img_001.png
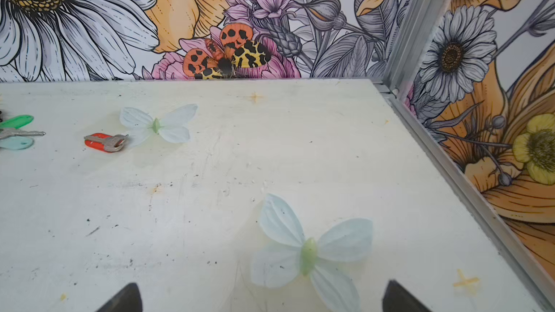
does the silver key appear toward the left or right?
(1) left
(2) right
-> (1)
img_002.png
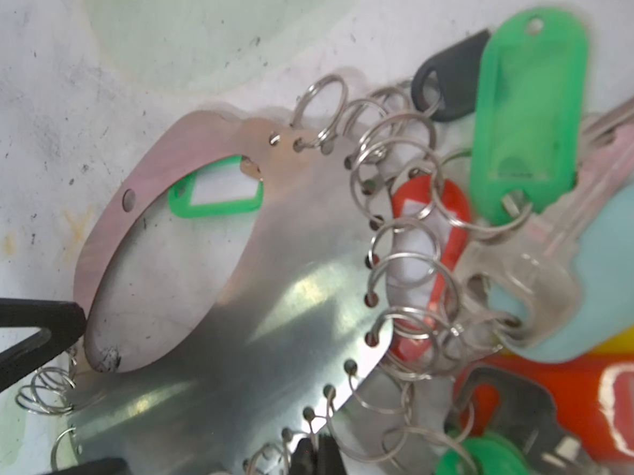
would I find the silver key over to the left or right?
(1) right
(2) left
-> (1)
